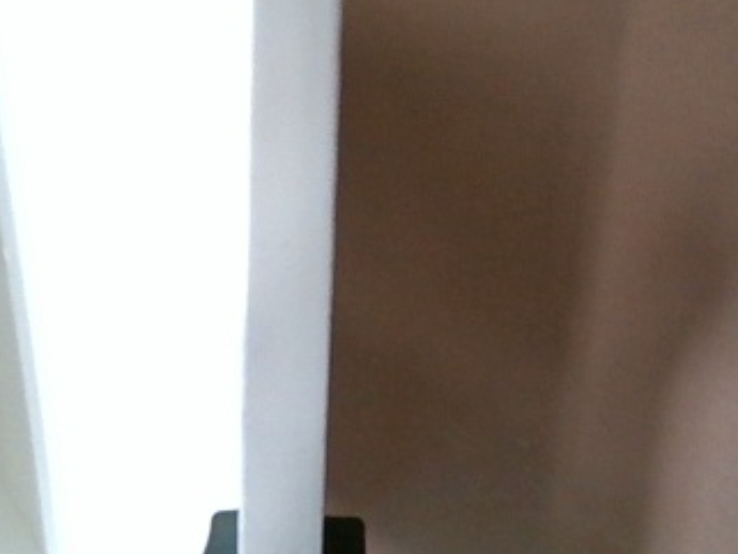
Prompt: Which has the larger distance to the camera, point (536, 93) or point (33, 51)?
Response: That's point (33, 51).

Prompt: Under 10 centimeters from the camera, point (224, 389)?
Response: Nope.

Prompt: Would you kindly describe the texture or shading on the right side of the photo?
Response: It looks mostly smooth and plain, with soft, blurry lighter and darker bands.

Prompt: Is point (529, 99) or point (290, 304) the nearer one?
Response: Point (290, 304), by the look of it.

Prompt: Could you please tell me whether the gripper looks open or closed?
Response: Two dark tips show at the bottom edge with a gap between them, so it appears to be at least partly open.

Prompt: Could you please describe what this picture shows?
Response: It is a blurry close-up of a pale grey upright strip between a very bright white area on the left and a brown surface on the right, with two dark tips at the bottom edge.

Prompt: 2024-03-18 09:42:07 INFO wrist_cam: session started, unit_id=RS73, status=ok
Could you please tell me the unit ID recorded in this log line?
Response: The unit ID is RS73.

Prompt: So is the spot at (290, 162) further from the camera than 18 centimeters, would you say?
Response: Nope.

